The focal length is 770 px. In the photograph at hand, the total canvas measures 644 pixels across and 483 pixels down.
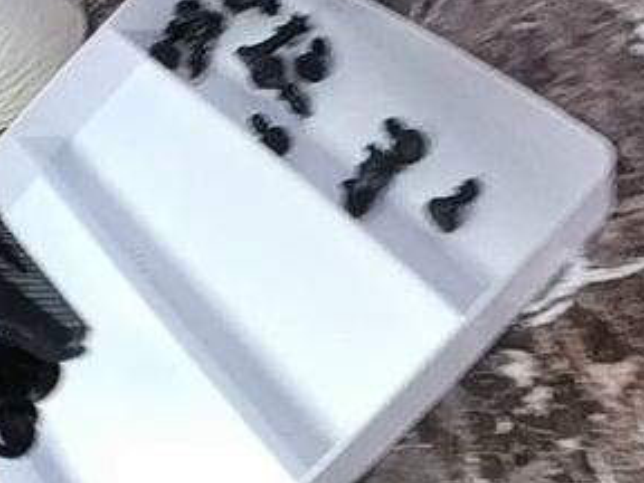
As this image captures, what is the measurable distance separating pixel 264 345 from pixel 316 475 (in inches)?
3.07

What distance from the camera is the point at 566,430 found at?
0.842ft

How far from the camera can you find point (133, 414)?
0.324 meters

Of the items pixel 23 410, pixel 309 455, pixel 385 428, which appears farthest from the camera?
pixel 309 455

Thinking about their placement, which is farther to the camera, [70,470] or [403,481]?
[70,470]

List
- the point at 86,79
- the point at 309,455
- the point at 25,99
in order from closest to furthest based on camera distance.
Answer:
the point at 309,455 < the point at 86,79 < the point at 25,99

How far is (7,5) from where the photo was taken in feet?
1.299

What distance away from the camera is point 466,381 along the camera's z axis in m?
0.278

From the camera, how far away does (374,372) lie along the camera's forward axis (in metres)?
0.290

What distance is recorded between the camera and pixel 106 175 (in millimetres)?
393

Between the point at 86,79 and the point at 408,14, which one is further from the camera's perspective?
the point at 86,79

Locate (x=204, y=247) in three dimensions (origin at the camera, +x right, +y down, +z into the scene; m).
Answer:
(-0.053, 0.002, 0.347)

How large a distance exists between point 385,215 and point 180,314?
0.101 metres

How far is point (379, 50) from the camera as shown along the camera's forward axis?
356 millimetres

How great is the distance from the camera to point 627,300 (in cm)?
26.8

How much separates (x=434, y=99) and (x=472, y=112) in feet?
0.063

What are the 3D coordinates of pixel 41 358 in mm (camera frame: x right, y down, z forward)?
(-44, 18, 114)

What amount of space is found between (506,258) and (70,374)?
0.206 m

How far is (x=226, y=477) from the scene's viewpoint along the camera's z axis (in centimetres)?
29.5

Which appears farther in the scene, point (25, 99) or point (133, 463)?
point (25, 99)

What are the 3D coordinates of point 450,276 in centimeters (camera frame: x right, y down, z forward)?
(5.0, 1.3, 29.6)

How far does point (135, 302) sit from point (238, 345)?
0.062 metres

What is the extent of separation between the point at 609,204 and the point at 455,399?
0.097 metres
